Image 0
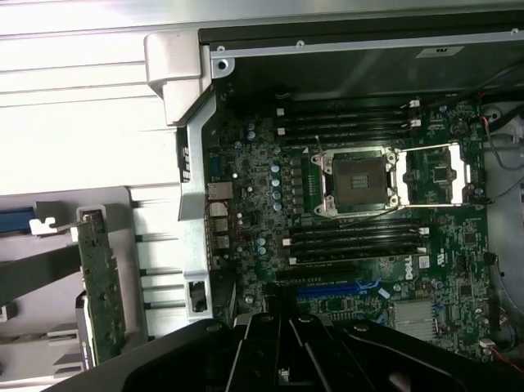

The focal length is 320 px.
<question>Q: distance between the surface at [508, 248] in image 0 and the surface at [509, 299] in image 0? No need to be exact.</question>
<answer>58 mm.</answer>
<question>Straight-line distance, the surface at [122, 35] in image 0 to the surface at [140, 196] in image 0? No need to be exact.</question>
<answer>184 mm.</answer>
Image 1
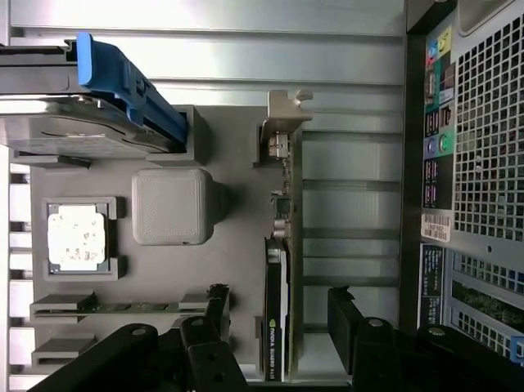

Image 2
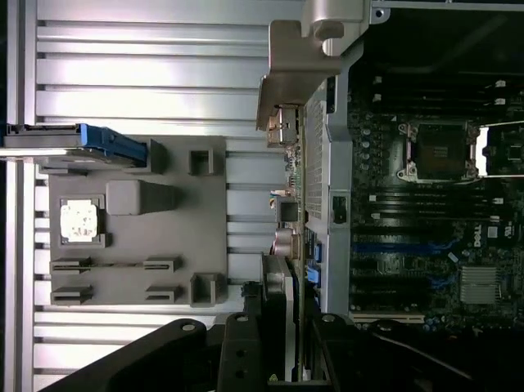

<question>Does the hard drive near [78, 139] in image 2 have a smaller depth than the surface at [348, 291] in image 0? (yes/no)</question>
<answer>Yes.</answer>
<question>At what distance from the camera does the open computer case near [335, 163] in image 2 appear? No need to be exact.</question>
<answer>233 mm.</answer>
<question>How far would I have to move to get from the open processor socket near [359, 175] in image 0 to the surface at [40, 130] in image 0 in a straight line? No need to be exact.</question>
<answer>363 mm.</answer>
